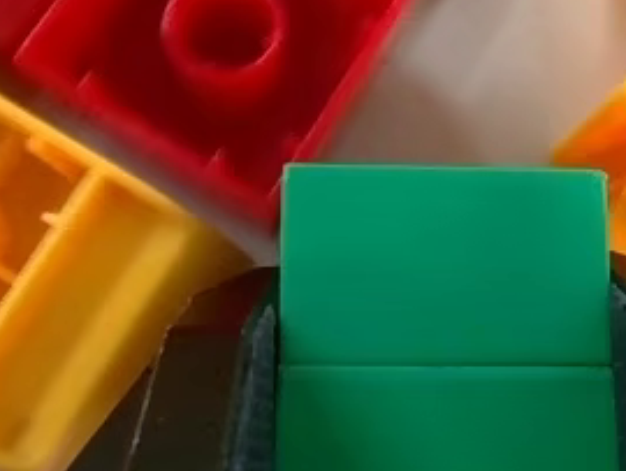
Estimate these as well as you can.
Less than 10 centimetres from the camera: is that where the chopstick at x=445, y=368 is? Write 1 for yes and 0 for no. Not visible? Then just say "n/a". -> n/a
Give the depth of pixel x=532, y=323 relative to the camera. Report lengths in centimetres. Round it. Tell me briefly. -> The distance between the lens and pixel x=532, y=323 is 8 centimetres.
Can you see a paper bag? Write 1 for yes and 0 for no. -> 0
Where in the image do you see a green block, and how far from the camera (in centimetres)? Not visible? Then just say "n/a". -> x=443, y=365, 8 centimetres
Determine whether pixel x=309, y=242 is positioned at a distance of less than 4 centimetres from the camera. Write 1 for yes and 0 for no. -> 0
